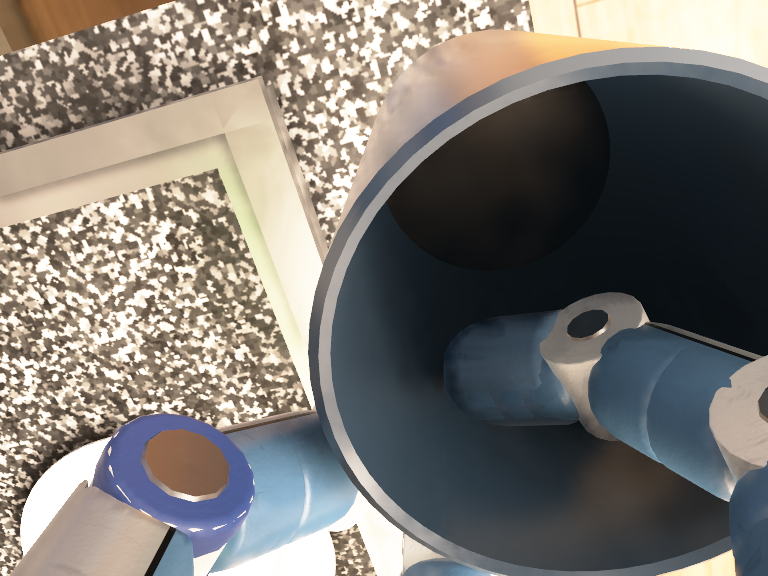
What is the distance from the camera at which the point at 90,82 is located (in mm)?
431

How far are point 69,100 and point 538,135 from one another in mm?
366

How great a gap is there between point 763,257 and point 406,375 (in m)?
0.057

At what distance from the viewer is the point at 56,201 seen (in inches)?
14.56

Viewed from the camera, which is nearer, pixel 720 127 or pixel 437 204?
pixel 720 127

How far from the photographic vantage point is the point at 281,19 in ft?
1.354

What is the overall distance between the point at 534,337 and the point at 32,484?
58.0 cm

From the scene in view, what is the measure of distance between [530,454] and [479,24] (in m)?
0.351

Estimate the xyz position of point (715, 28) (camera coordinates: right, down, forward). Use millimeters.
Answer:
(593, -464, 1250)

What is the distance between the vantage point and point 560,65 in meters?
0.066

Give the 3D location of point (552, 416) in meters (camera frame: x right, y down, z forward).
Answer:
(0.026, 0.020, 0.109)

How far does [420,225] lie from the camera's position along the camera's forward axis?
0.174m

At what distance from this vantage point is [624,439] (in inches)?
3.73

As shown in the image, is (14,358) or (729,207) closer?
(729,207)

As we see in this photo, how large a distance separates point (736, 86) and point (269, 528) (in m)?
0.072

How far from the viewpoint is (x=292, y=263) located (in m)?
0.376

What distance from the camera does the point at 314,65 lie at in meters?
0.424

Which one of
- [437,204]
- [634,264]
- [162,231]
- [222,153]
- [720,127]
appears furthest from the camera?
[162,231]

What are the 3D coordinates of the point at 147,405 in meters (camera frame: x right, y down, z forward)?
(-0.181, 0.090, 0.536)

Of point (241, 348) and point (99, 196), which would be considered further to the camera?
point (241, 348)

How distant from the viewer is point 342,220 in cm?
7.5

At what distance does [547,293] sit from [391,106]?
2.53 inches

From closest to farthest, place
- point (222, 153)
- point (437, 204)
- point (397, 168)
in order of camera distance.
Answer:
point (397, 168) < point (437, 204) < point (222, 153)
